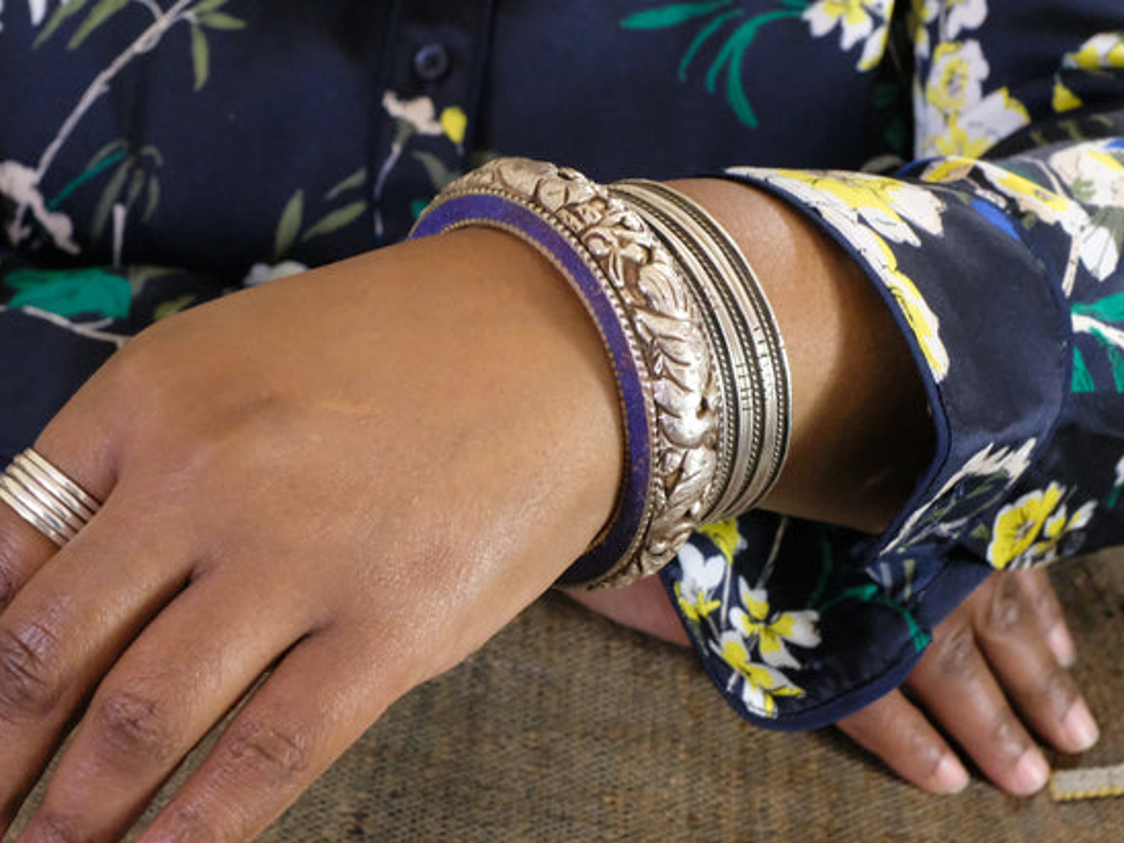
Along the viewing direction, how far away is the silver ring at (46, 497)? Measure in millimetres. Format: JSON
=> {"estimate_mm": 368}
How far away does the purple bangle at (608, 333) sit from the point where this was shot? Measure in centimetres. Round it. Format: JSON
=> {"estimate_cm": 38}
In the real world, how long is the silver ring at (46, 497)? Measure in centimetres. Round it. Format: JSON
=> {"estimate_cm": 2}
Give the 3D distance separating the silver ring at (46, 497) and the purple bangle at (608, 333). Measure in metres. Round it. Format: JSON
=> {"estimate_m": 0.12}
